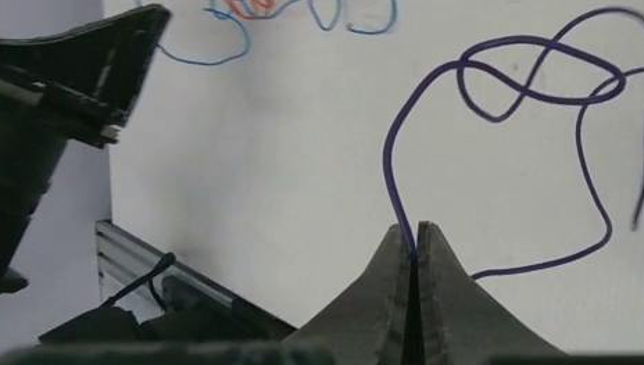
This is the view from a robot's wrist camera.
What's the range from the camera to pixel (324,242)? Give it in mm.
483 millimeters.
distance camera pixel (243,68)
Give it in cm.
53.4 centimeters.
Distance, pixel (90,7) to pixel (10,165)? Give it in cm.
52.4 centimeters.
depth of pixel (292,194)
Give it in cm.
50.7 centimeters.
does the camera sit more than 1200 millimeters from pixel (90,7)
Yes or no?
No.
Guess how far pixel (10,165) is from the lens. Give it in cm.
37.1 centimeters.
